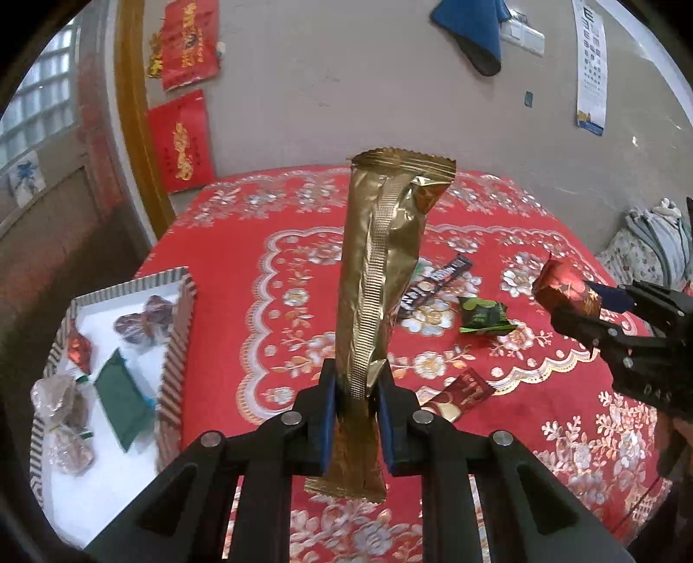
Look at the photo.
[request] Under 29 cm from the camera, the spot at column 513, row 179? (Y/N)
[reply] N
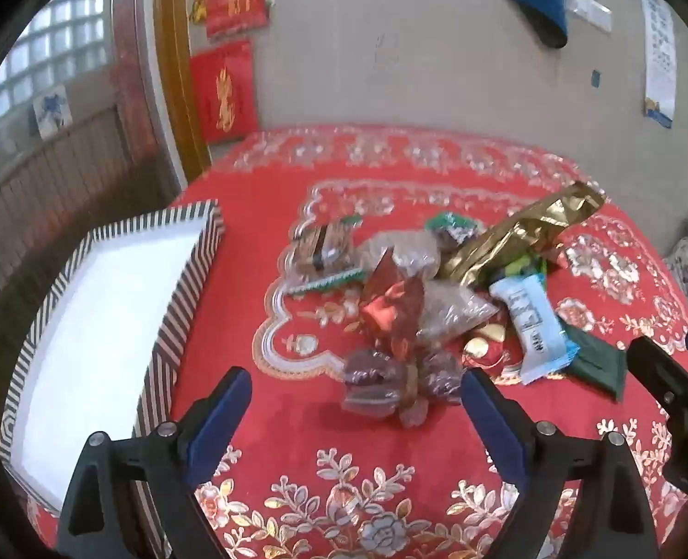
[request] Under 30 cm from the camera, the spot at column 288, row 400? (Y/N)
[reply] Y
